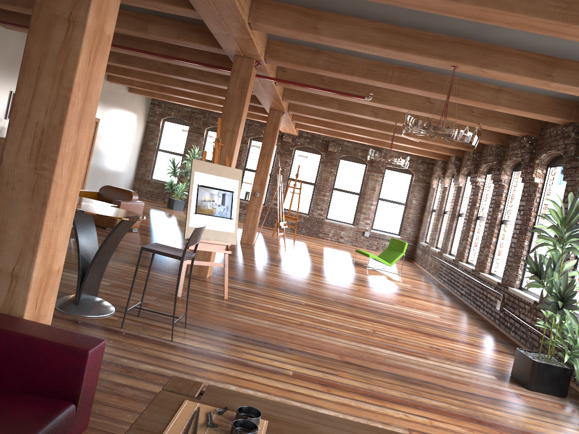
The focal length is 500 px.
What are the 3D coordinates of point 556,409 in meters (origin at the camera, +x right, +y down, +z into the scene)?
(2.49, 2.02, 4.68)

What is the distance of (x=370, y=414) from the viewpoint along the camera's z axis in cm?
366

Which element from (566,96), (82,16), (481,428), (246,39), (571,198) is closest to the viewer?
(82,16)

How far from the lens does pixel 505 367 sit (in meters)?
5.75

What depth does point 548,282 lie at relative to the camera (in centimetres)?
520

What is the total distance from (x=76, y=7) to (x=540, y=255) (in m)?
4.99

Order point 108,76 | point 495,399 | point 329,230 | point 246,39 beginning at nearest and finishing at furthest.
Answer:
1. point 495,399
2. point 246,39
3. point 108,76
4. point 329,230

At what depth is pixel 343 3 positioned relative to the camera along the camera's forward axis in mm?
4972

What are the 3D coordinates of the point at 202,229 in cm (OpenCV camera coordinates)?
(-78, 32, 446)

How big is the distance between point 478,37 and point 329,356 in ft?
11.5

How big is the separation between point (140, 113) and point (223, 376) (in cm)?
1325

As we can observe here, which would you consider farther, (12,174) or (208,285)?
(208,285)

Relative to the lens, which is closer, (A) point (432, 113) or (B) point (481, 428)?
(B) point (481, 428)

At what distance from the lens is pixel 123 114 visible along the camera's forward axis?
14508mm

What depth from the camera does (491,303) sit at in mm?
8531

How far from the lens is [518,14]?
3.75 metres

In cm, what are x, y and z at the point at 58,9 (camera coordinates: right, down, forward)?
(-114, -91, 247)

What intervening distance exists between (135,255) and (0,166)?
5070mm

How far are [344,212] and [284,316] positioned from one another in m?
10.5

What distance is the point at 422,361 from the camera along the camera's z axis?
207 inches

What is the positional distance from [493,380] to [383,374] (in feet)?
4.60

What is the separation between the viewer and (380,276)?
11.0 m
